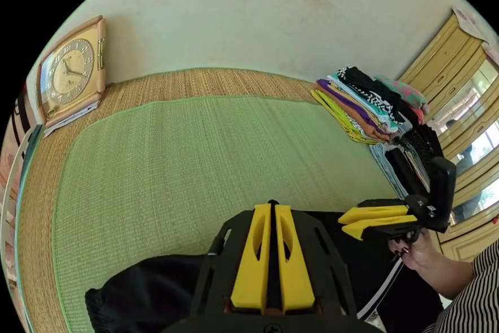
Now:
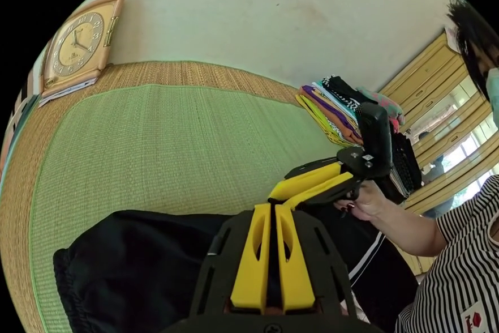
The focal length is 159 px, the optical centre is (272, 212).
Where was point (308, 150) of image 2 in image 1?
[328, 156]
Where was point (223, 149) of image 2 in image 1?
[233, 168]
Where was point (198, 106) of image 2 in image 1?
[205, 121]
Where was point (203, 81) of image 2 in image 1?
[209, 89]
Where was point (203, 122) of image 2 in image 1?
[210, 139]
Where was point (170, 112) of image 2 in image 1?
[175, 133]
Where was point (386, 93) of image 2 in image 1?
[406, 80]
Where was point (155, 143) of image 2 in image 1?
[162, 171]
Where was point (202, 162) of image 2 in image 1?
[212, 188]
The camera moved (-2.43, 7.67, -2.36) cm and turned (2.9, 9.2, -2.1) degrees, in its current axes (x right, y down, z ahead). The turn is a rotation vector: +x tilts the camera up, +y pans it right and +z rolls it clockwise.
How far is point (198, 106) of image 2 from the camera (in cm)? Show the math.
Same point in image 1: (205, 121)
Lens distortion: too large to triangulate
Depth by eye ~ 43.2 cm
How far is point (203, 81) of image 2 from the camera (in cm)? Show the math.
Same point in image 1: (209, 89)
Lens distortion: too large to triangulate
Depth by eye ~ 50.5 cm
